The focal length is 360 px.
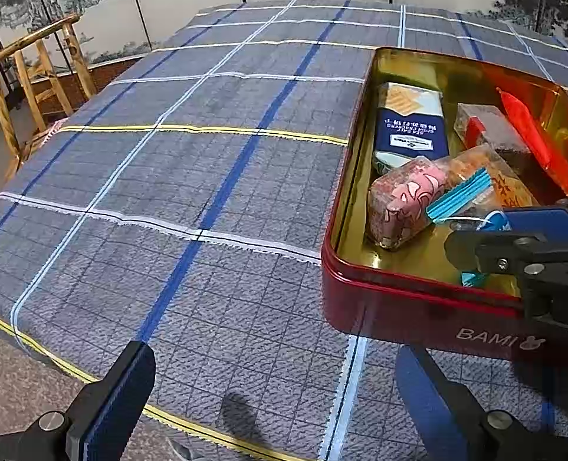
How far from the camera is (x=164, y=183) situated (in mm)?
255

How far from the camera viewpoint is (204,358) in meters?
0.163

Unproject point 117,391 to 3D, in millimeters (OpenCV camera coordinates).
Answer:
(-43, 41, 80)

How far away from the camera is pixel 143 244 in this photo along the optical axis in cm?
21.6

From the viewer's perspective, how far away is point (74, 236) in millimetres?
228

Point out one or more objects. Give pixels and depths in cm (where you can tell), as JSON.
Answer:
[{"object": "checked tablecloth", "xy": [184, 179], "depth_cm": 25.4}, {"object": "wooden stool", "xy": [36, 85]}]

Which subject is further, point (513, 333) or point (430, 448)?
point (513, 333)

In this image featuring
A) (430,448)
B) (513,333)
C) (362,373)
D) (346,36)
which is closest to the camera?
(430,448)

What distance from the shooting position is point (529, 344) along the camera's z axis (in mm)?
130

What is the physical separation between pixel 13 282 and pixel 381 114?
298mm

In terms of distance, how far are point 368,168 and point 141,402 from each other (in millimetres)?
190

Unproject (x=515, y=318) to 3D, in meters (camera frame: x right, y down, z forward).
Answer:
(0.092, 0.033, 0.119)

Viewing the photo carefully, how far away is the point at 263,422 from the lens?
141mm

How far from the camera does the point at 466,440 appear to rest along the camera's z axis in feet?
0.209

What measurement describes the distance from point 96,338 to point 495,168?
0.816 ft

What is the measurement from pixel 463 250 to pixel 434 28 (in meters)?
0.463

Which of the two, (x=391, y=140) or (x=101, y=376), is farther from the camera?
(x=391, y=140)

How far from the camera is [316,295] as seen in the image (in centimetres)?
18.2
